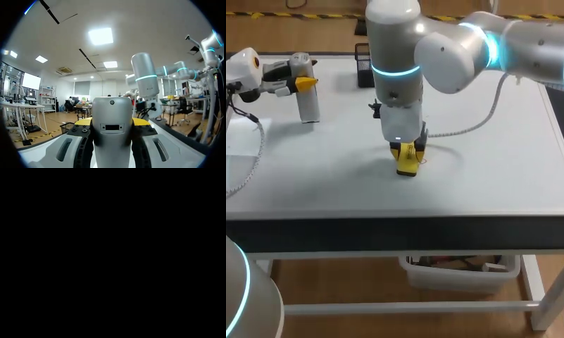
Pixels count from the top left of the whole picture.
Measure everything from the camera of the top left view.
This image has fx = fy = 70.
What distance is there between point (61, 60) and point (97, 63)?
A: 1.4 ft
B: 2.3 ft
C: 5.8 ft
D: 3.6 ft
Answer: C: 5.8 ft
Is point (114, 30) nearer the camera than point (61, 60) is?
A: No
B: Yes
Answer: B: Yes
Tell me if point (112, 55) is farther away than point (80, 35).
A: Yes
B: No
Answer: A: Yes
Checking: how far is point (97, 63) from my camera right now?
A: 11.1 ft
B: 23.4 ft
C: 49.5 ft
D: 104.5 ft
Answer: A: 11.1 ft
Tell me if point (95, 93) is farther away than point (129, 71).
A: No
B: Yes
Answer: B: Yes
